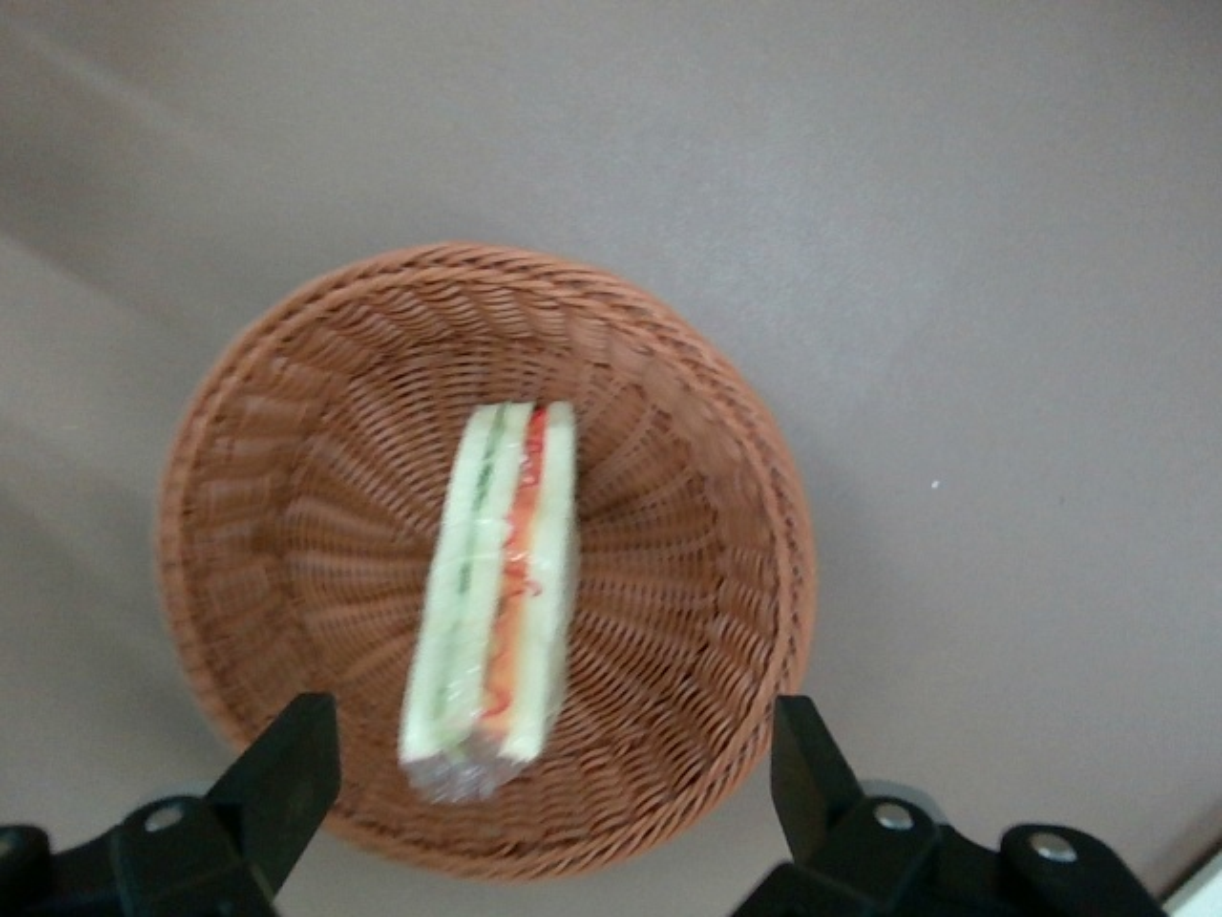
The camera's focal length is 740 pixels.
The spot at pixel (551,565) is 8.5 cm above the work surface.
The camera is 35.3 cm above the work surface.
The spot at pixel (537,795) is 2.9 cm above the work surface.
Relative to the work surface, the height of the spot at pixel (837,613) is 0.0 cm.
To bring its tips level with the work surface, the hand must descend 20.5 cm.
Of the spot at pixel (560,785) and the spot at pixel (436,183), the spot at pixel (560,785) is higher.
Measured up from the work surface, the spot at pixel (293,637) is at 1.6 cm.
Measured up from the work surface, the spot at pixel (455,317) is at 2.9 cm.
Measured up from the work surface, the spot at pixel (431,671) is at 11.5 cm.
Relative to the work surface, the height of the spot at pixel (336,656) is 1.6 cm.
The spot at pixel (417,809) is 3.8 cm above the work surface.
